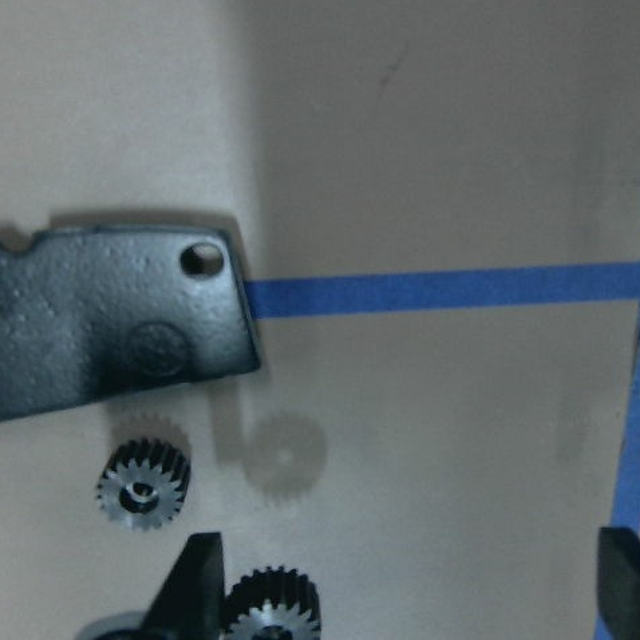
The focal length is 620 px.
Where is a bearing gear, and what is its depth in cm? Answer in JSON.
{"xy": [142, 489], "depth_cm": 15.9}
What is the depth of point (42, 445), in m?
0.158
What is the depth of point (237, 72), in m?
0.134
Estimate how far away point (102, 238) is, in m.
0.134
